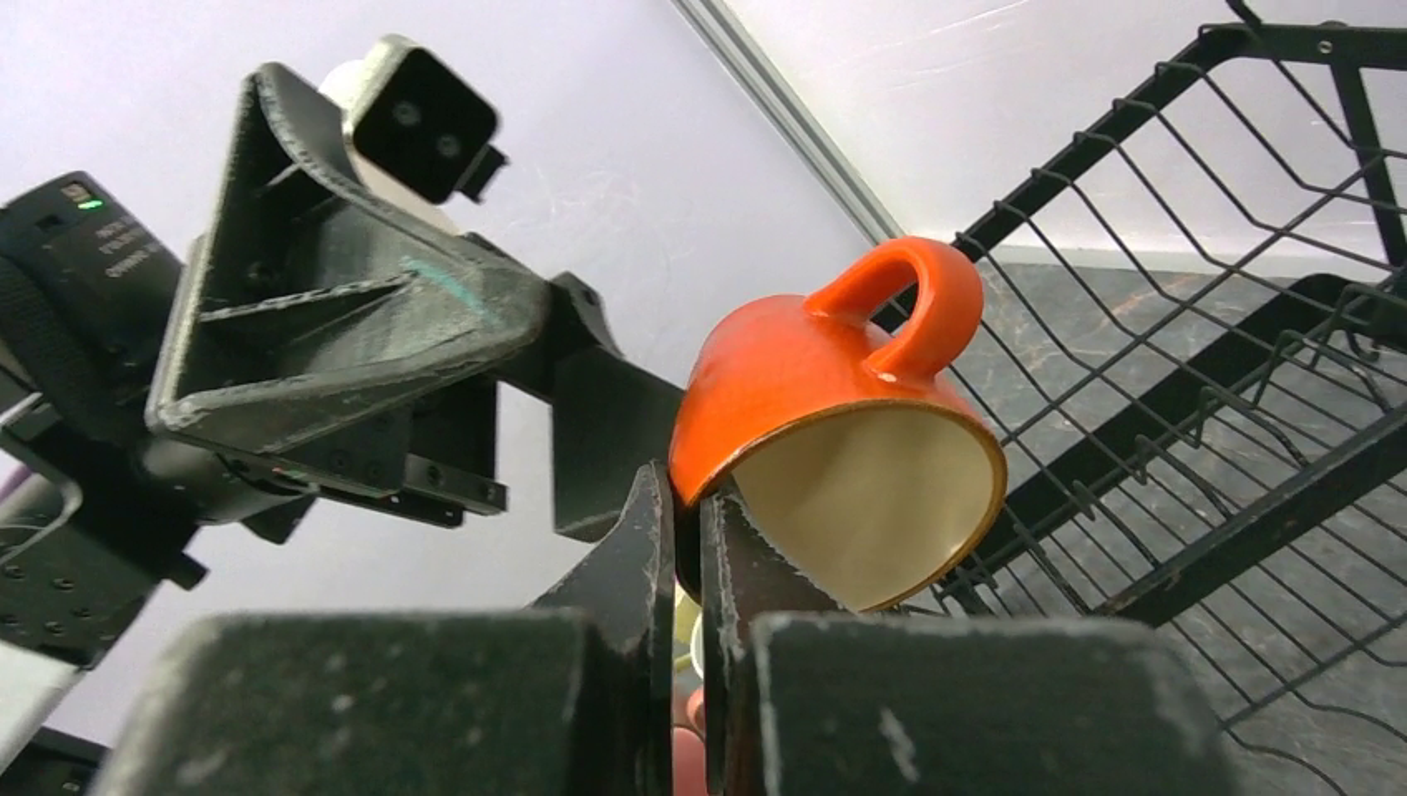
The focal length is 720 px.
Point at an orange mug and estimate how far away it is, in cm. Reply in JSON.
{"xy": [823, 410], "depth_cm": 11.7}
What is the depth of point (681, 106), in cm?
76.0
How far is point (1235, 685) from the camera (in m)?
0.359
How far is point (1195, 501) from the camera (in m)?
0.436
